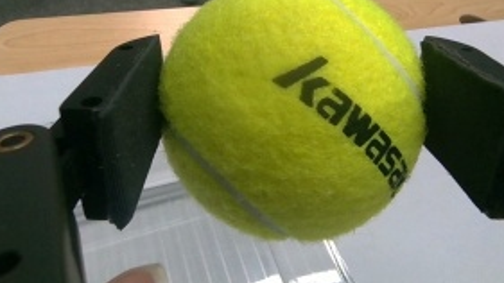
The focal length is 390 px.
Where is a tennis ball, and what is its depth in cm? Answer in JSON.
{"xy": [293, 77], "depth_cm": 6.7}
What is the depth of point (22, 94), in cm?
28.8
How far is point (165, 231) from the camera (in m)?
0.23
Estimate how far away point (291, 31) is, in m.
0.07
